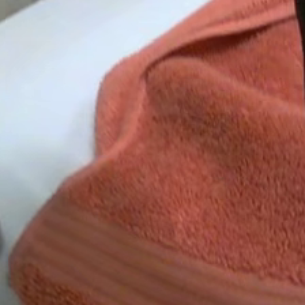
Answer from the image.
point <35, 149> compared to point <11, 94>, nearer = point <35, 149>
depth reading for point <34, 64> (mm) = 436
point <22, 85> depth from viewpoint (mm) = 408
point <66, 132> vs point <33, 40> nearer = point <66, 132>
